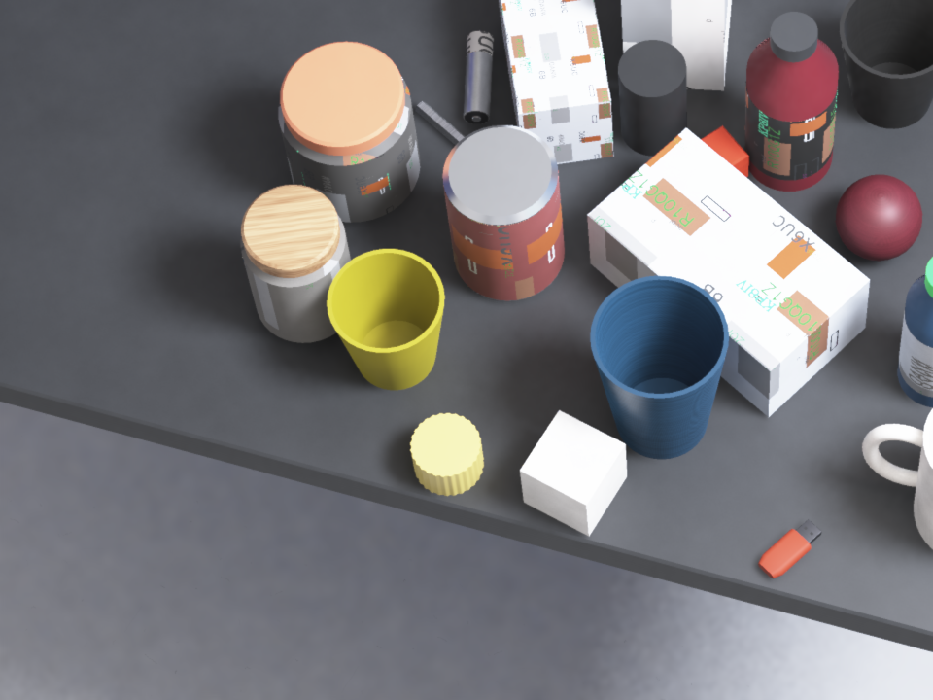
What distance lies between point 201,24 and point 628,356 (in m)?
0.418

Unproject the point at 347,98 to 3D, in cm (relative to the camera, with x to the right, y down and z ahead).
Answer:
(-7.8, -16.4, 204.0)

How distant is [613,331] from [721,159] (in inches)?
5.94

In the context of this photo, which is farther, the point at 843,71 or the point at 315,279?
the point at 843,71

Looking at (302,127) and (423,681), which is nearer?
(302,127)

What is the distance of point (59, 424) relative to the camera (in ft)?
9.692

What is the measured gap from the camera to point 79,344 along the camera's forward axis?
2084 mm

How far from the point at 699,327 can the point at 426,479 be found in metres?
0.201

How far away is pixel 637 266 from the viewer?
2.022m

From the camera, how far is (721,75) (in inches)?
83.58

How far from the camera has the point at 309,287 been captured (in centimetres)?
200.2

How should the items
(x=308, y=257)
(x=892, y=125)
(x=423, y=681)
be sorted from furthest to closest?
(x=423, y=681)
(x=892, y=125)
(x=308, y=257)

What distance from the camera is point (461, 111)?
214.8 cm

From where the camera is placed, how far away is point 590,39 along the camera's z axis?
6.830ft

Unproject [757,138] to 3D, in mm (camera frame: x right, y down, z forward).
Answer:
(192, -139, 2060)

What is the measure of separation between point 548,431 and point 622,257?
133 millimetres

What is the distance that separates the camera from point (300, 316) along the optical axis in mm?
2033
